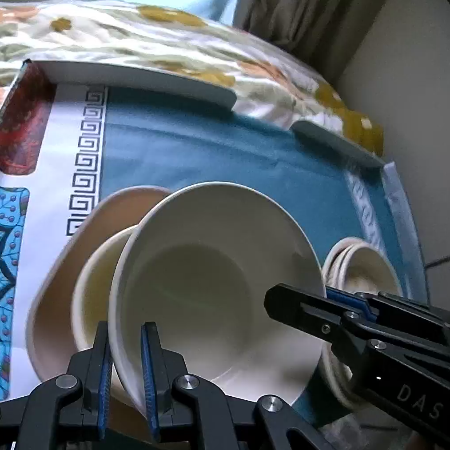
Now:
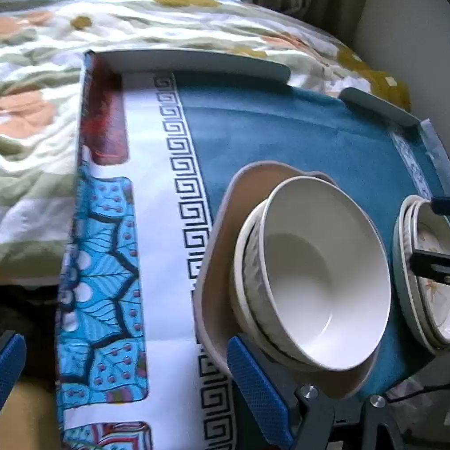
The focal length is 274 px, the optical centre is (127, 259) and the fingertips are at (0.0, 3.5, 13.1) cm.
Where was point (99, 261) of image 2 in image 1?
out of view
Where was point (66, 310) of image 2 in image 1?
out of view
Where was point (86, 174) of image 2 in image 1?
out of view
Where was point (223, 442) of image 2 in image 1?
out of view
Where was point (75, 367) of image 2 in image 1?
out of view
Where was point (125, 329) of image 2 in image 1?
out of view
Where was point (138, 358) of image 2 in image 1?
[3, 361]
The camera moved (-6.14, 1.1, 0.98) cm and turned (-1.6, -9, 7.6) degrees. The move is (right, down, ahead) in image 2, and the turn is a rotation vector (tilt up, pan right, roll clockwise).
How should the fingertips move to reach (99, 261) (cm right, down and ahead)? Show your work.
In image 1: out of view, so can't triangulate
Depth ≈ 20.8 cm
Right of the camera = (x - centre x) · depth / focal length = (99 - 127) · 20.8 / 274 = -2.1 cm
Down from the camera = (y - centre y) · depth / focal length = (261 - 259) · 20.8 / 274 = 0.2 cm
Offset = (right, down, depth) - fingertips = (-2.1, 0.2, 20.8) - (0.0, 3.5, 13.1) = (-2.1, -3.3, 7.7) cm
Between the fingers? no
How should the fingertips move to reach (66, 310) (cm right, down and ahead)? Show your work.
In image 1: out of view, so can't triangulate
Depth ≈ 18.5 cm
Right of the camera = (x - centre x) · depth / focal length = (66 - 127) · 18.5 / 274 = -4.1 cm
Down from the camera = (y - centre y) · depth / focal length = (310 - 259) · 18.5 / 274 = 3.4 cm
Offset = (right, down, depth) - fingertips = (-4.1, 3.4, 18.5) - (0.0, 3.5, 13.1) = (-4.1, -0.1, 5.4) cm
Between the fingers? no
